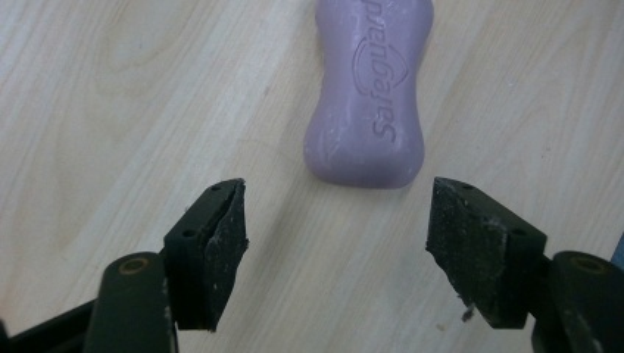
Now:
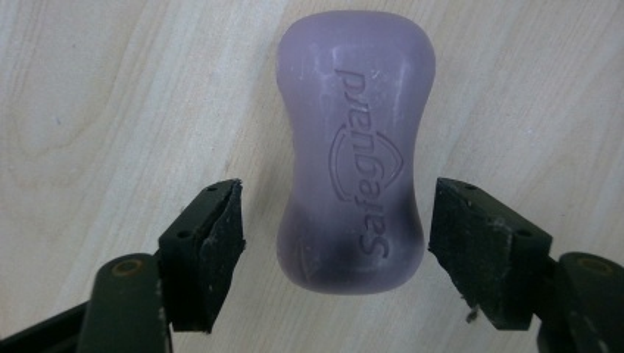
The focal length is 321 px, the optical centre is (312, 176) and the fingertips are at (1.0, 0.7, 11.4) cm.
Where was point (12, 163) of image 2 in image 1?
[98, 74]
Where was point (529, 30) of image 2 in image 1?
[506, 8]
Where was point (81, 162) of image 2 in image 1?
[152, 78]
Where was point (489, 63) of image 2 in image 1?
[476, 30]
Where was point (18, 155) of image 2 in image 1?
[104, 68]
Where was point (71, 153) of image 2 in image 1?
[145, 70]
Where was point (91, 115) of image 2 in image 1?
[166, 43]
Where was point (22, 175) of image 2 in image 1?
[104, 85]
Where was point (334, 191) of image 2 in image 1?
[355, 86]
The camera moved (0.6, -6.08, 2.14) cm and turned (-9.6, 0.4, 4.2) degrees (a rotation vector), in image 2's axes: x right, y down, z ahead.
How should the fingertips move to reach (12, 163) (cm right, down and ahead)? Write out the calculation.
In image 1: (98, 74)
Lens distortion: small
With the camera's turn undone = (98, 74) rotated by (9.6, -0.4, -4.2) degrees = (71, 28)
Disparity in y = 28 - 163 = -135 px
Pixels from centre = 28 - 176 = -148 px
Depth = (focal length * move down - pixels from centre * move ahead) / disparity = (321 * (-6.08) - (-148) * 2.14) / (-135) = (-1951.68 - (-316.72)) / (-135) = -1634.96 / (-135) = 12.1 cm
Right of the camera = (x - centre x) * depth / focal length = (12 - 312) * 12.1 / 321 = -11.3 cm
Down from the camera = (y - centre y) * depth / focal length = (163 - 176) * 12.1 / 321 = -0.5 cm
From the fingertips = (right, down, depth) - fingertips = (-11.3, -0.5, 12.1) - (1.0, 0.7, 11.4) = (-12.3, -1.2, 0.7) cm
If I closed now, would that point be between the fingertips? no
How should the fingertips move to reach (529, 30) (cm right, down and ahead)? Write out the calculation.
In image 1: (506, 8)
Lens distortion: small
With the camera's turn undone = (506, 8) rotated by (9.6, -0.4, -4.2) degrees = (509, -83)
Disparity in y = -83 - 30 = -113 px
Pixels from centre = -83 - 176 = -259 px
Depth = (focal length * move down - pixels from centre * move ahead) / disparity = (321 * (-6.08) - (-259) * 2.14) / (-113) = (-1951.68 - (-554.26)) / (-113) = -1397.42 / (-113) = 12.4 cm
Right of the camera = (x - centre x) * depth / focal length = (529 - 312) * 12.4 / 321 = 8.4 cm
Down from the camera = (y - centre y) * depth / focal length = (30 - 176) * 12.4 / 321 = -5.6 cm
From the fingertips = (right, down, depth) - fingertips = (8.4, -5.6, 12.4) - (1.0, 0.7, 11.4) = (7.4, -6.3, 1.0) cm
If I closed now, would that point be between the fingertips? no
